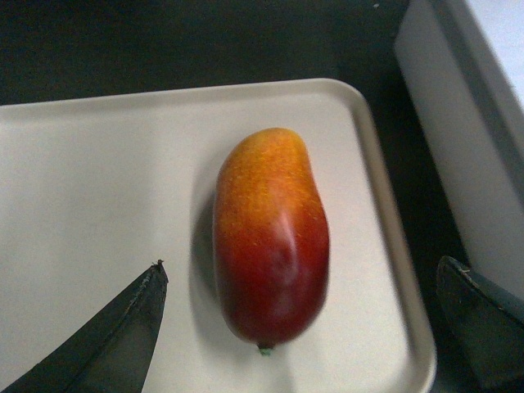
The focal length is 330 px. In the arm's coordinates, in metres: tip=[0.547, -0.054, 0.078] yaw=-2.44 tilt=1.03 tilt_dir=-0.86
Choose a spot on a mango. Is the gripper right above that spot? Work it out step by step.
Mango: pixel (270, 237)
Where the gripper would land: (293, 304)
Error right in the picture: about -0.009 m
Error up in the picture: about 0.026 m
Picture right, in the arm's axes = (cos(yaw), sin(yaw)) = (cos(-2.44), sin(-2.44)) = (-0.764, -0.645)
Picture up, in the arm's axes = (-sin(yaw), cos(yaw)) = (0.645, -0.764)
Move = error right * picture right + error up * picture up = -0.009 * (-0.764, -0.645) + 0.026 * (0.645, -0.764) = (0.024, -0.014) m
Goal = tip + move = (0.547, -0.054) + (0.024, -0.014) = (0.571, -0.068) m
Length of the move = sqrt(0.024^2 + (-0.014)^2) = 0.028 m
Lined up (within 0.02 m)? 0.028 >= 0.02, so no
